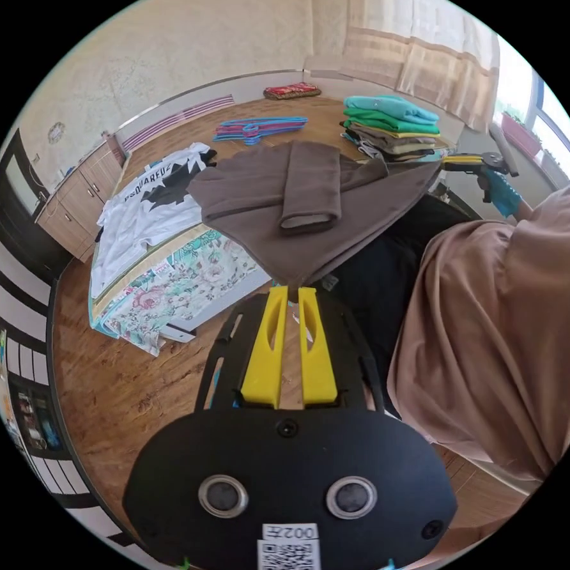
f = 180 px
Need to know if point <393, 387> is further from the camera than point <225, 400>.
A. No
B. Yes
B
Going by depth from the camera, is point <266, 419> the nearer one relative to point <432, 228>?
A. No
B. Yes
B
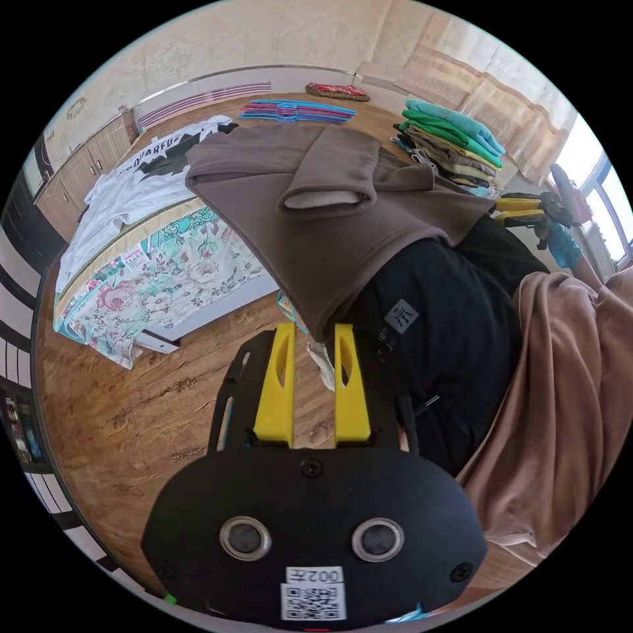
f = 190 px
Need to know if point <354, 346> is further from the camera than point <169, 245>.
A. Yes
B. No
B
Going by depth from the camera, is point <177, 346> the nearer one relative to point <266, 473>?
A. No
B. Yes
A
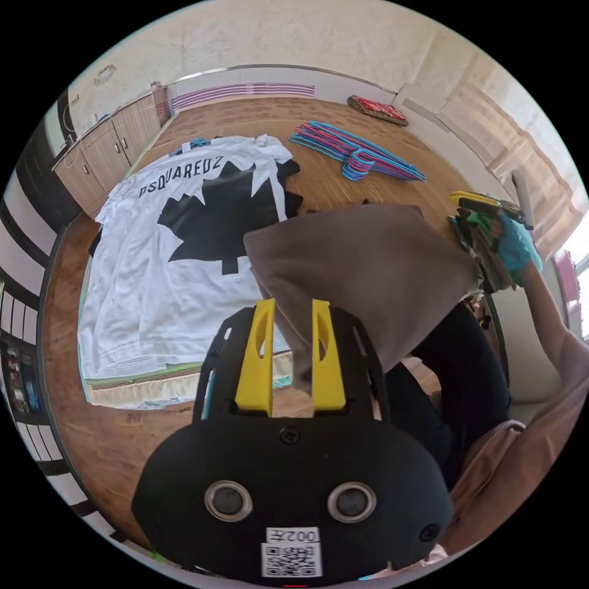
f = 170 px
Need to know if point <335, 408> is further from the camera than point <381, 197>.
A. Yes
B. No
B
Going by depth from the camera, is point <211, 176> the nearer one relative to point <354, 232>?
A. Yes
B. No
B
